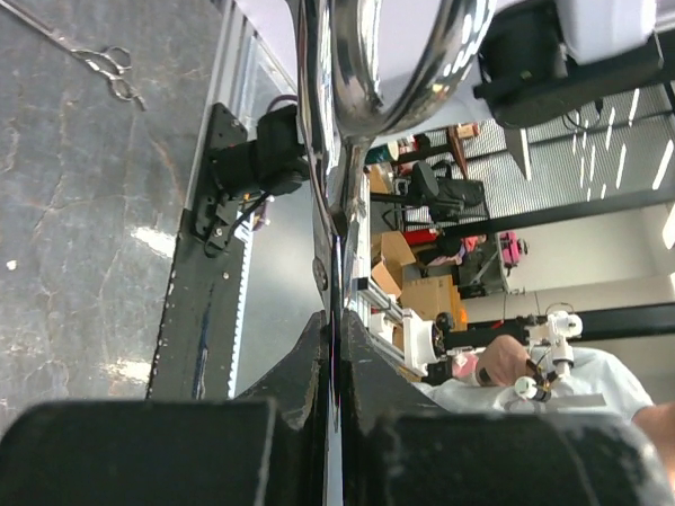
**Determine whether pixel x=2, y=78 or pixel x=673, y=96 is closer to the camera.
A) pixel x=2, y=78 B) pixel x=673, y=96**
A)

**Determine whether pixel x=401, y=334 or pixel x=90, y=322 is closer to the camera.
A) pixel x=90, y=322 B) pixel x=401, y=334**
A)

**Determine whether pixel x=175, y=206 or pixel x=60, y=416 is closer to the camera.
A) pixel x=60, y=416 B) pixel x=175, y=206**
A)

**Estimate the distance from the camera to pixel x=634, y=296.
A) 293 inches B) 161 inches**
B)

**how far apart pixel x=60, y=416 and pixel x=90, y=322
A) 65 inches B) 8 inches C) 32 inches D) 16 inches**
D)

**how far apart pixel x=2, y=78 and pixel x=634, y=296
A) 327 inches B) 951 inches C) 558 inches D) 192 inches**
D)

**Calculate the distance from pixel x=401, y=334 to pixel x=673, y=96.
A) 86 inches B) 173 inches C) 60 inches D) 122 inches**
B)

